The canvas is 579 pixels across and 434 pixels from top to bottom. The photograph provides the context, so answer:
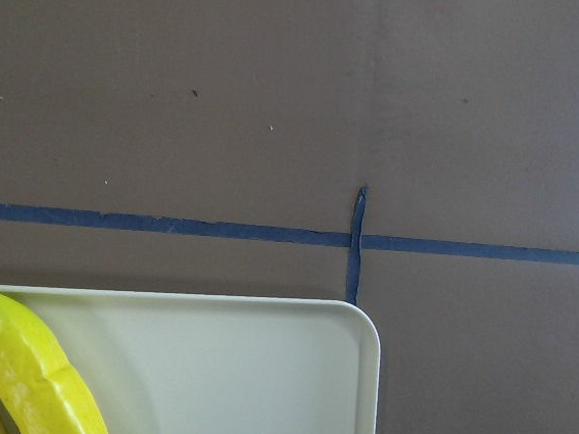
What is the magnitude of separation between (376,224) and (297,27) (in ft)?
0.481

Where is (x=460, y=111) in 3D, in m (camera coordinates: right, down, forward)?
(0.127, -0.078, 0.352)

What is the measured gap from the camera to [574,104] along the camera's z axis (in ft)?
1.226

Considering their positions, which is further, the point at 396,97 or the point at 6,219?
the point at 396,97

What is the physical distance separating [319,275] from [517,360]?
170 millimetres

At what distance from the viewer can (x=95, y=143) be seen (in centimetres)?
30.0

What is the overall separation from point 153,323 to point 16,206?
108 millimetres

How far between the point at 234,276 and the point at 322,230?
0.222ft

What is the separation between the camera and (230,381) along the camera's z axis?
0.309 metres

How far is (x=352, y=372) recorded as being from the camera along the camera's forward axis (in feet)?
1.066

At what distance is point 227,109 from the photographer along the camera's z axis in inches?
12.50

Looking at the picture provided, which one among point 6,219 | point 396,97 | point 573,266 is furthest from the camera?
point 573,266

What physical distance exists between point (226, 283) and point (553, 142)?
275 millimetres

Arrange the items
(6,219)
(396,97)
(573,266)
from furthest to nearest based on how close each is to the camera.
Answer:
(573,266), (396,97), (6,219)

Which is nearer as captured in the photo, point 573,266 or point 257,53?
point 257,53

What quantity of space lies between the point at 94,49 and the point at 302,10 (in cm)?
13.9

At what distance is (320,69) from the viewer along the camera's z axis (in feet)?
1.088

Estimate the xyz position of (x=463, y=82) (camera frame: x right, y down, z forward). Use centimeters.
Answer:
(12.9, -10.0, 35.4)

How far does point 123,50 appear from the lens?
306 millimetres

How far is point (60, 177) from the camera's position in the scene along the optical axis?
0.968 ft

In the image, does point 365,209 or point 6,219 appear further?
point 365,209

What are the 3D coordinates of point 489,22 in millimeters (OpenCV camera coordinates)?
(152, -147, 360)

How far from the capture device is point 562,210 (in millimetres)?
368
